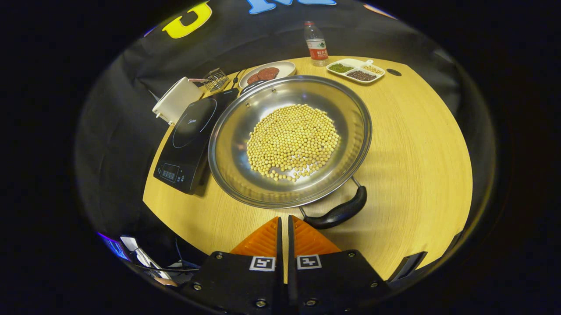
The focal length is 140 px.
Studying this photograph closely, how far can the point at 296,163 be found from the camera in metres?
0.234

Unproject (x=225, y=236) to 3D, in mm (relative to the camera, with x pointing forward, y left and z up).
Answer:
(236, 117, -180)

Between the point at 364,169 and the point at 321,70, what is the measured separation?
389mm

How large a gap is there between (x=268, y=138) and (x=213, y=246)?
0.982 ft

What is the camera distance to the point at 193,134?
1.025ft

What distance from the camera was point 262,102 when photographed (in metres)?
0.279

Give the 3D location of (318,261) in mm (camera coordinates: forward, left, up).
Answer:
(62, -22, -69)

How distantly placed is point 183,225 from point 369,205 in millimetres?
443

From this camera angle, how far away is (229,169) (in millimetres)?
227

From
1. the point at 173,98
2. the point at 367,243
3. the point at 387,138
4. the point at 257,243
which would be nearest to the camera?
the point at 257,243

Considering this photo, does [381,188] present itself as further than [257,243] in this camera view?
Yes

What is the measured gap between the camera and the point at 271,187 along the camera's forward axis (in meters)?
0.222

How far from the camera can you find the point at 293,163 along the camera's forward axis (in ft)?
0.771

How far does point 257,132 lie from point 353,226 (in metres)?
0.267

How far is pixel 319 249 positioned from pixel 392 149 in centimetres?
23.9

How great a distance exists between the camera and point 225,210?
261mm

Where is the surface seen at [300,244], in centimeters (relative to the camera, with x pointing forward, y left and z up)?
(8.8, -1.5, -7.2)

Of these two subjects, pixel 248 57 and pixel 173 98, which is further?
pixel 248 57

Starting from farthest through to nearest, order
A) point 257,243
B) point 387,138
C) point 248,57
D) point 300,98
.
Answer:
point 248,57 → point 300,98 → point 387,138 → point 257,243

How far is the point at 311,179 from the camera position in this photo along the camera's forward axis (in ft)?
0.700

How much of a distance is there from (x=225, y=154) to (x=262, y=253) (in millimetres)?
206

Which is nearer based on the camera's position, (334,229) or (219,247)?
(334,229)

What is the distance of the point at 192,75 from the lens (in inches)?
18.92
